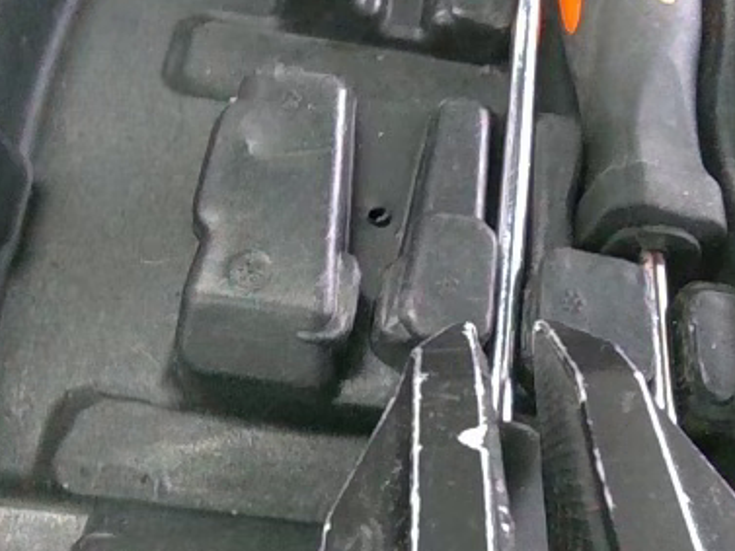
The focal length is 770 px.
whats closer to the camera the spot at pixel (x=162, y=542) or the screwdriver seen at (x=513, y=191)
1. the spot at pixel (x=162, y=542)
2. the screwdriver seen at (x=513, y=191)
1
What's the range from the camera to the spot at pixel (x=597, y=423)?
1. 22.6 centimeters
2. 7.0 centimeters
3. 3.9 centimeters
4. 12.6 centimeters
2
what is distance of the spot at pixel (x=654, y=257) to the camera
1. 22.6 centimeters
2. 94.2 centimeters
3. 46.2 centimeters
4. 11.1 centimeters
4
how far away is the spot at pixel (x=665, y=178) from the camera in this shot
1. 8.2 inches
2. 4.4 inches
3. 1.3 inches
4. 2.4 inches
2
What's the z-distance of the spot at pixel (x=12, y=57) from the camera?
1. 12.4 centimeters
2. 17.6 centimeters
1
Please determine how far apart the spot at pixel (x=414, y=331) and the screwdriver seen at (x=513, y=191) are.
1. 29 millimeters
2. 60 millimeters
1
